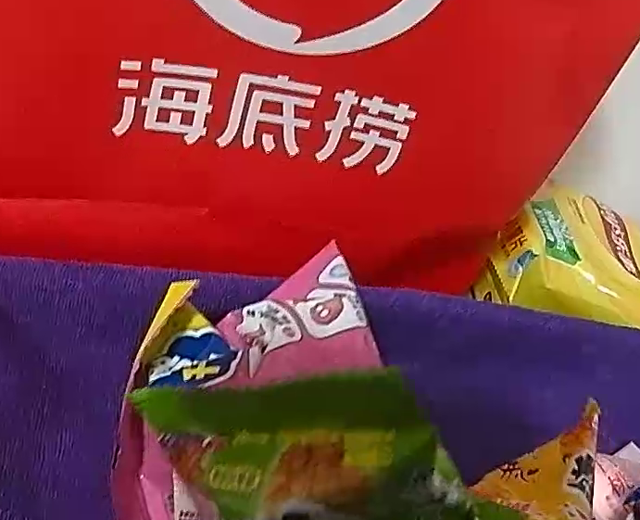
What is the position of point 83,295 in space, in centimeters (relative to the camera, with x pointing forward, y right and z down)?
(17.2, -7.5, 0.8)

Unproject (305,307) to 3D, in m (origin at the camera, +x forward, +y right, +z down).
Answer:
(0.149, -0.004, 0.012)

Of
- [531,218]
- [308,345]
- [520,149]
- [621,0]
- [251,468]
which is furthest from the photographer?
[531,218]

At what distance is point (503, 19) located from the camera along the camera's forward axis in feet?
0.54

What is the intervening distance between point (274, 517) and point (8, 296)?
120 millimetres

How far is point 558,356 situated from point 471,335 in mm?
51

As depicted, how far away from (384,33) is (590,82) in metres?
0.08

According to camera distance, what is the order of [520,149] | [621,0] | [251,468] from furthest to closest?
[520,149]
[621,0]
[251,468]

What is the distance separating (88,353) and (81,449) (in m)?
0.03

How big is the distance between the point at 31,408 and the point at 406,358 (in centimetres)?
13.8

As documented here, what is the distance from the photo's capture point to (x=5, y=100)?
0.15m

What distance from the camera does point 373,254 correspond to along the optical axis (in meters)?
0.22

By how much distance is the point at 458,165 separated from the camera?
0.20 metres

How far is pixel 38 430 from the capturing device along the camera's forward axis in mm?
145

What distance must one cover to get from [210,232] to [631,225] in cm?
28.9

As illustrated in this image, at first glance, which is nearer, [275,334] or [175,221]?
[275,334]

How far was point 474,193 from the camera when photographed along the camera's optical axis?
210 mm

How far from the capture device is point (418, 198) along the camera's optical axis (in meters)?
0.21

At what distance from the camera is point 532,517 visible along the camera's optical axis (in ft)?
0.39

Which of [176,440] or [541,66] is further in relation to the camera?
[541,66]

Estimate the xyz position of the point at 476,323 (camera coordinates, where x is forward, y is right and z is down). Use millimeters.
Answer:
(226, 64, 24)

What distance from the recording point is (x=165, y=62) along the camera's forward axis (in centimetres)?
15.9

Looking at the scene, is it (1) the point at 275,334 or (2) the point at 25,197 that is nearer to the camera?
(1) the point at 275,334
